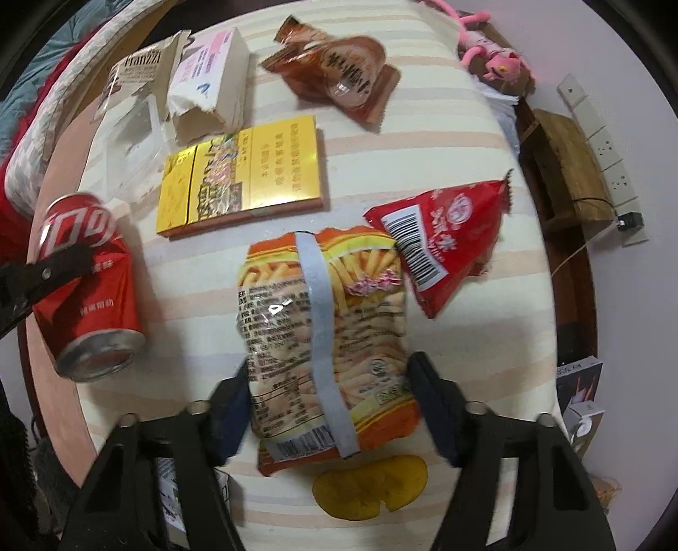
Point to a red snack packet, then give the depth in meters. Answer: (445, 241), 0.093 meters
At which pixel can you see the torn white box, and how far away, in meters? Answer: (211, 88), 0.112 meters
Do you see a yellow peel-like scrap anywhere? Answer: yes
